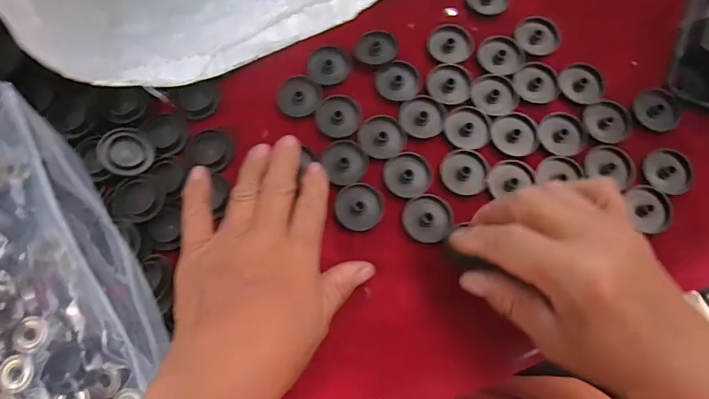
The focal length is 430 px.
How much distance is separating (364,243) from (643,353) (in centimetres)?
16.4

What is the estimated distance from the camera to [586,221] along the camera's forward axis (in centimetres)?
21.4

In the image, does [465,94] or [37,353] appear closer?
[37,353]

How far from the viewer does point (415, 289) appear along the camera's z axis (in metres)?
0.284

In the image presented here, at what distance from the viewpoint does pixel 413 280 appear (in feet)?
0.939

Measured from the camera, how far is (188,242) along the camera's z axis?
250 millimetres

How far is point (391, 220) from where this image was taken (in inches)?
11.65

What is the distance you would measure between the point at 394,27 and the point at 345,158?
11.7 centimetres

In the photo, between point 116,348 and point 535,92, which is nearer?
point 116,348

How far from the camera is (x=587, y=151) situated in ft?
1.008

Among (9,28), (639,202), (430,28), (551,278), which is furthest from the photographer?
(430,28)

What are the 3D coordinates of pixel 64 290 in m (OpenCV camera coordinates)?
(-0.182, 0.057, 0.271)

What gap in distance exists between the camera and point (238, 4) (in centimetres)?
33.5

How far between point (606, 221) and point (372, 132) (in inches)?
6.22

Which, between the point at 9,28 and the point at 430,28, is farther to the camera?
the point at 430,28

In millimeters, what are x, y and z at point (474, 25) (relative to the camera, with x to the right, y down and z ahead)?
(95, -138, 341)

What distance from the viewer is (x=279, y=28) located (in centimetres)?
32.8

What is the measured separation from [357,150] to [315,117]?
4.1cm

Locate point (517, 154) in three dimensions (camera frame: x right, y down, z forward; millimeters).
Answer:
(116, -32, 305)

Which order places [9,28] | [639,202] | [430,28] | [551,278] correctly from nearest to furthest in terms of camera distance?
[551,278]
[9,28]
[639,202]
[430,28]

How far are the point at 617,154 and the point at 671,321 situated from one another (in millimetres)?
151

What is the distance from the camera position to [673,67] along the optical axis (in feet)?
1.047

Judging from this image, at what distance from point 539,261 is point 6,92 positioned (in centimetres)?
31.2
